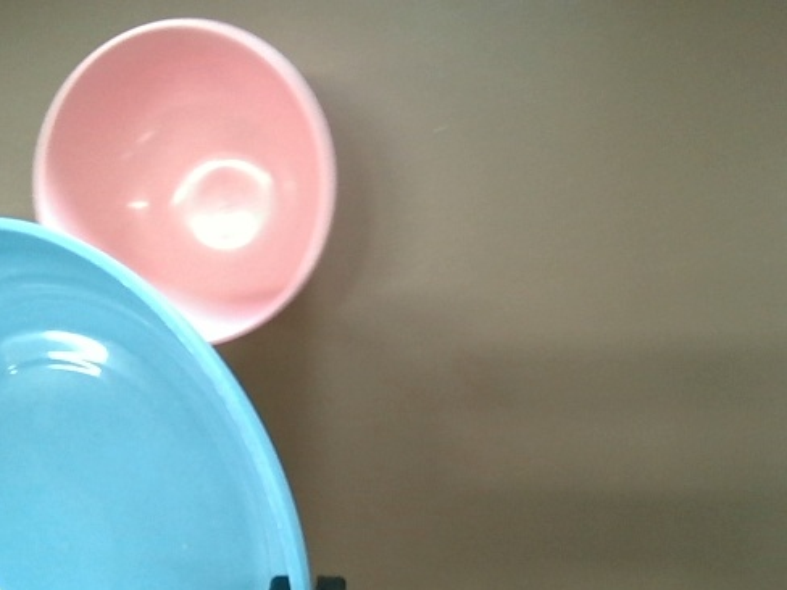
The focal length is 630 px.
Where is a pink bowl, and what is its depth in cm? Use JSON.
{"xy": [187, 170], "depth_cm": 30.8}
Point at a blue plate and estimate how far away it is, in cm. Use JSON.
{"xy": [42, 502], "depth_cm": 18.6}
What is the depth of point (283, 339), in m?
0.324
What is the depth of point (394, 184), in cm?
30.3
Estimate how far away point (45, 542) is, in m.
0.189
